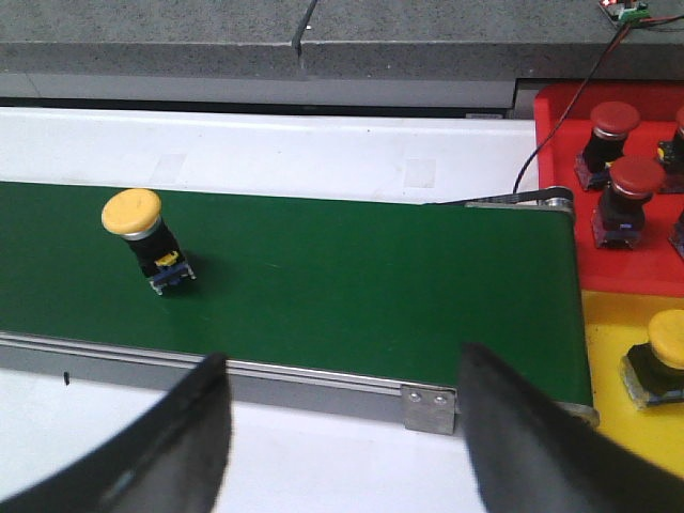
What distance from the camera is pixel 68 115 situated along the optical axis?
66.6 centimetres

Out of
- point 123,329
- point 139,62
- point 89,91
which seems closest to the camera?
point 123,329

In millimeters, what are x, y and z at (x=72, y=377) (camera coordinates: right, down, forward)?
(-219, 110, 436)

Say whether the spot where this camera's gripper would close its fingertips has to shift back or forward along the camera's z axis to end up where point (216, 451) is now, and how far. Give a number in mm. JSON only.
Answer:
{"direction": "back", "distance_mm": 24}

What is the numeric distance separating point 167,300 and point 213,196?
10.3 centimetres

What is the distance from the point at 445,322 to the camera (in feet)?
1.132

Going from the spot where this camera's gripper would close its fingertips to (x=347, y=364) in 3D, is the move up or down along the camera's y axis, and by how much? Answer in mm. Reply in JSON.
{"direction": "down", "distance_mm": 45}

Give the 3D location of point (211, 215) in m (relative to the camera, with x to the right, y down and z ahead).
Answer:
(-0.104, -0.024, 0.429)

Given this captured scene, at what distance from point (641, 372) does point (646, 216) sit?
0.169m

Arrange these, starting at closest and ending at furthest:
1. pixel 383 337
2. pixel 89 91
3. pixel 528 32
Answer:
1. pixel 383 337
2. pixel 528 32
3. pixel 89 91

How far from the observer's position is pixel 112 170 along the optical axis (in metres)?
0.592

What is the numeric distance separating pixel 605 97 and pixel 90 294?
49.7cm

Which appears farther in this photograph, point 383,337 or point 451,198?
point 451,198

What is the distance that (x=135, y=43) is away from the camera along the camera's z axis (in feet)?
1.870

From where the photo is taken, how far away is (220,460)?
95 mm

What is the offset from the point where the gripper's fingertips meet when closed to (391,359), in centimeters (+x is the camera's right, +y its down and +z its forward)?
(3.1, 4.1, 21.6)

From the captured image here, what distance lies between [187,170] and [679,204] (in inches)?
18.86

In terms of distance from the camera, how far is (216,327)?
14.30 inches

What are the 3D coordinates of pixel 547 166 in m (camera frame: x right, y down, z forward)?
(0.186, -0.070, 0.472)

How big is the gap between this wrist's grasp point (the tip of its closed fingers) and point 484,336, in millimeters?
238

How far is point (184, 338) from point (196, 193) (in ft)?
0.453

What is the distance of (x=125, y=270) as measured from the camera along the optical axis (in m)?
0.406

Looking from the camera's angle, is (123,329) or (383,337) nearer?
(383,337)

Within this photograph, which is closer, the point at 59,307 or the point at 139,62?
the point at 59,307

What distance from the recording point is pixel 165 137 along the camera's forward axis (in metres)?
0.618

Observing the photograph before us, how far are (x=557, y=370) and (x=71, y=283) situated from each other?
350mm

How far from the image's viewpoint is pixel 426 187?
518 mm
